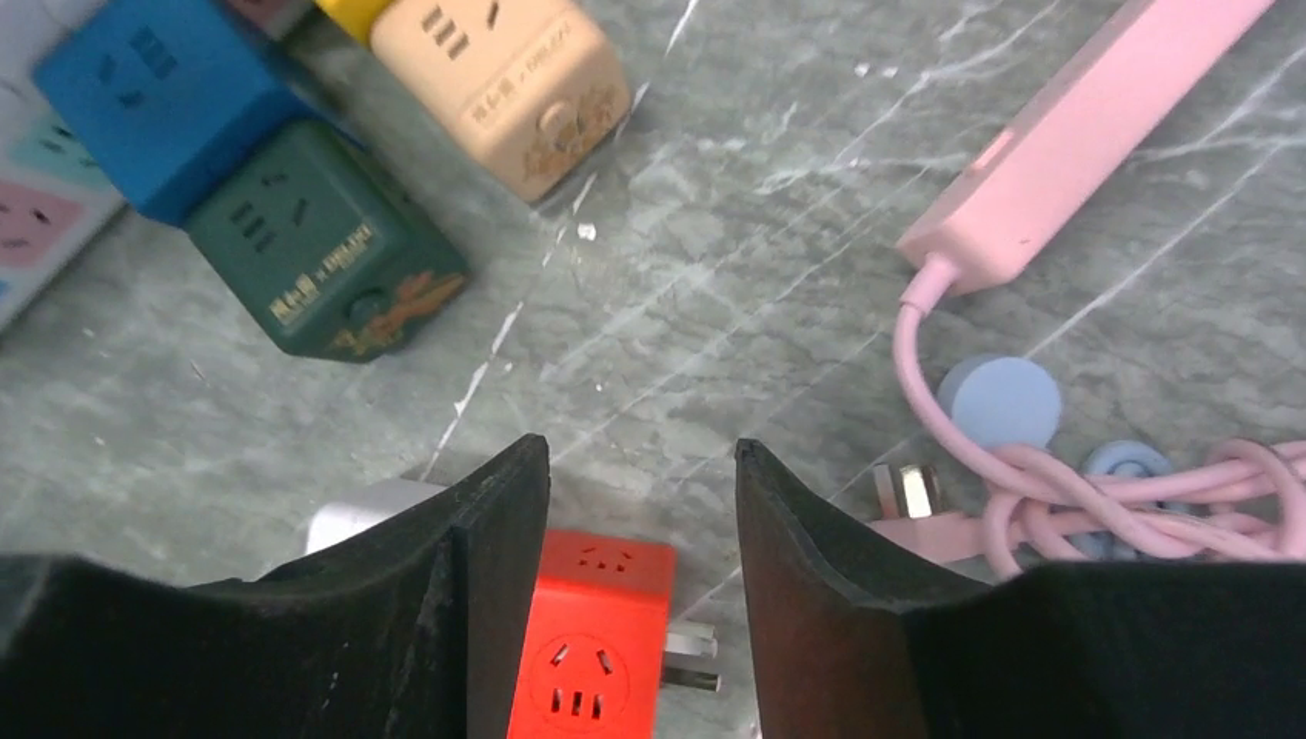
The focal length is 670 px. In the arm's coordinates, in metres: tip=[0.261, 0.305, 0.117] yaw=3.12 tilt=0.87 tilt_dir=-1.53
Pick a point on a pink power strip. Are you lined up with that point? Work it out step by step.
Pink power strip: pixel (1095, 111)
Where the gripper would land if lowered vertically: (672, 413)
Gap right in the image ≈ 0.130 m
Gap up in the image ≈ 0.095 m
Image right, in the arm's axes = (cos(yaw), sin(yaw)) = (cos(3.12), sin(3.12)) = (-1.000, 0.022)
Image up, in the arm's axes = (-sin(yaw), cos(yaw)) = (-0.022, -1.000)
Move = gap right · image right + gap up · image up = 0.130 · (-1.000, 0.022) + 0.095 · (-0.022, -1.000) = (-0.132, -0.092) m
New position = tip + move = (0.261, 0.305) + (-0.132, -0.092) = (0.129, 0.213) m
Length of the move = √((-0.132)² + (-0.092)²) = 0.161 m
Lined up (within 0.02 m)? 0.161 ≥ 0.02, so no
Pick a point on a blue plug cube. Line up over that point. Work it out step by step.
Blue plug cube: pixel (170, 85)
Where the gripper would land if lowered vertically: (672, 413)
Gap right in the image ≈ -0.147 m
Gap up in the image ≈ 0.104 m
Image right, in the arm's axes = (cos(yaw), sin(yaw)) = (cos(3.12), sin(3.12)) = (-1.000, 0.022)
Image up, in the arm's axes = (-sin(yaw), cos(yaw)) = (-0.022, -1.000)
Move = gap right · image right + gap up · image up = -0.147 · (-1.000, 0.022) + 0.104 · (-0.022, -1.000) = (0.145, -0.107) m
New position = tip + move = (0.261, 0.305) + (0.145, -0.107) = (0.406, 0.198) m
Length of the move = √(0.145² + (-0.107)²) = 0.180 m
Lined up before moving (within 0.02 m)? 0.180 ≥ 0.02, so no
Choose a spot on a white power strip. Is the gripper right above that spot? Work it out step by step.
White power strip: pixel (60, 200)
Where the gripper would land if lowered vertically: (672, 413)
Gap right in the image ≈ -0.224 m
Gap up in the image ≈ 0.080 m
Image right, in the arm's axes = (cos(yaw), sin(yaw)) = (cos(3.12), sin(3.12)) = (-1.000, 0.022)
Image up, in the arm's axes = (-sin(yaw), cos(yaw)) = (-0.022, -1.000)
Move = gap right · image right + gap up · image up = -0.224 · (-1.000, 0.022) + 0.080 · (-0.022, -1.000) = (0.222, -0.085) m
New position = tip + move = (0.261, 0.305) + (0.222, -0.085) = (0.483, 0.220) m
Length of the move = √(0.222² + (-0.085)²) = 0.238 m
Lined up (within 0.02 m)? 0.238 ≥ 0.02, so no
